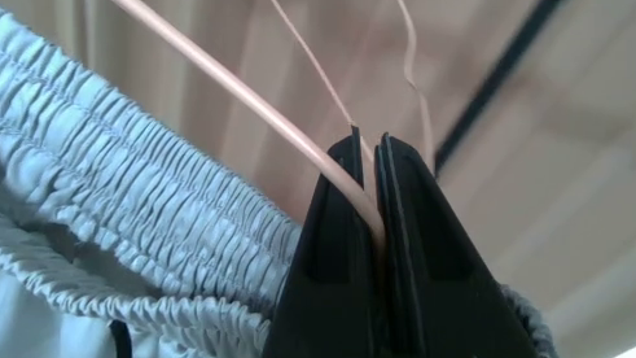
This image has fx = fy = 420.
Measured from the camera, the point at 544,9 is 33 cm away.
From the viewpoint of this photo, the point at 444,70 is 70 cm away.
In the comparison between the point at 476,71 and the point at 472,183, the closer to the camera is the point at 476,71.
From where the picture was taken, the point at 430,7 is about 63 cm away.
In camera coordinates, the point at 292,11 has a depth of 67 cm.
